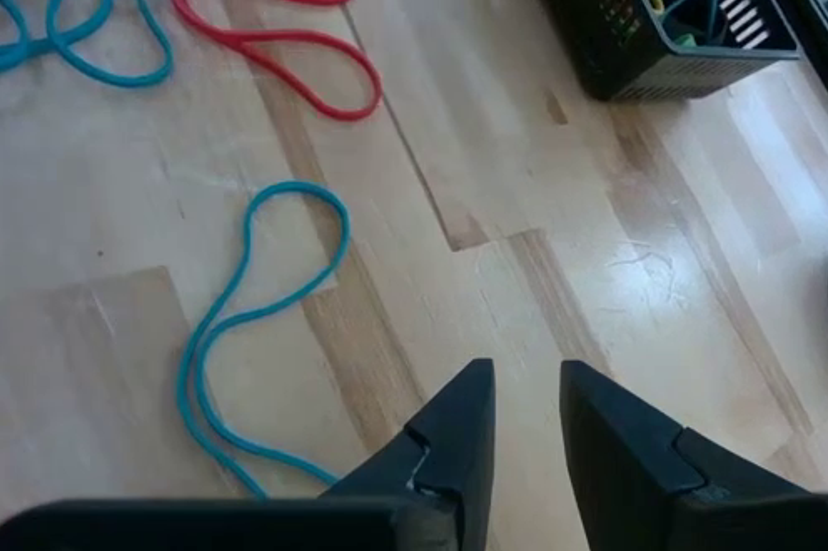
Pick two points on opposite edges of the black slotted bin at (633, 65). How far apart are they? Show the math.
Physical size ≈ 11.6 cm
Edges: (568, 49), (798, 49)
Apparent size = 798 - 568 = 230 px
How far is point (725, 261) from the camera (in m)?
0.27
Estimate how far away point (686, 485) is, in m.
0.06
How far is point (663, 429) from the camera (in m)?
0.08
